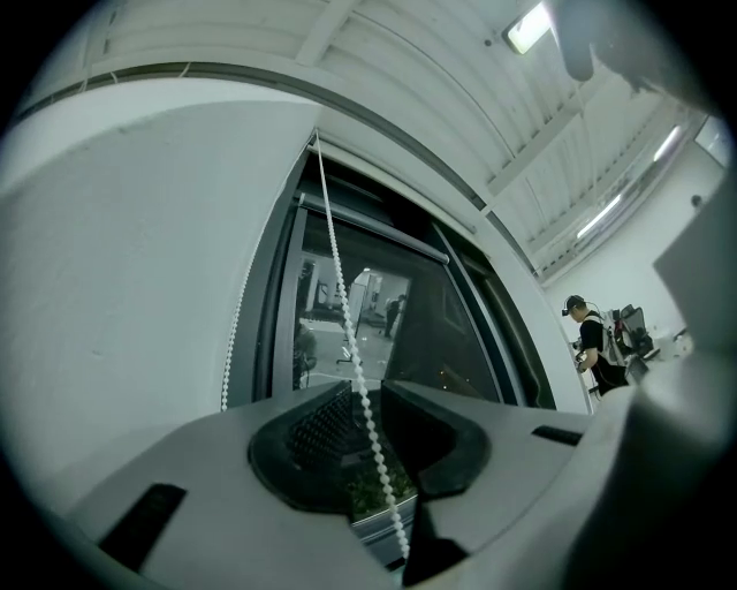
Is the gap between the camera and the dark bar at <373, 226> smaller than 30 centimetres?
no

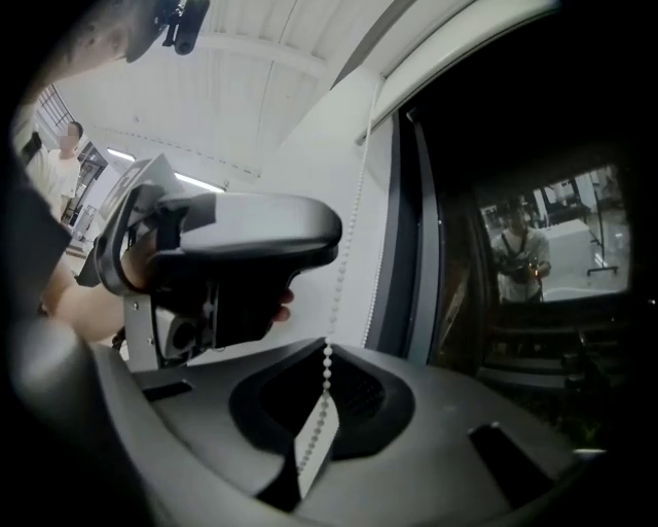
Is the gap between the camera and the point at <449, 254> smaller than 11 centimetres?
no

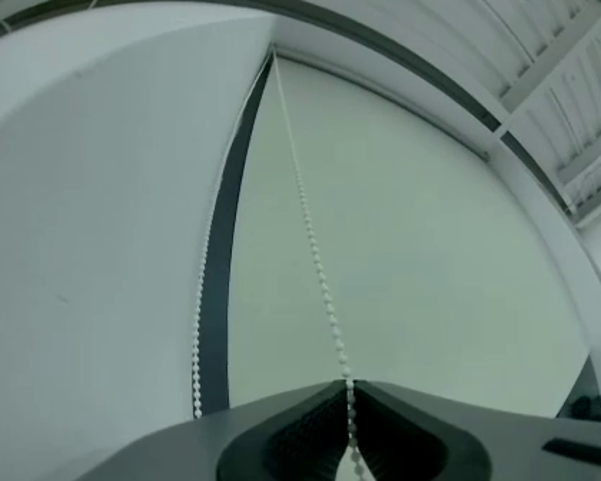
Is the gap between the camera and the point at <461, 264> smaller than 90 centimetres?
yes

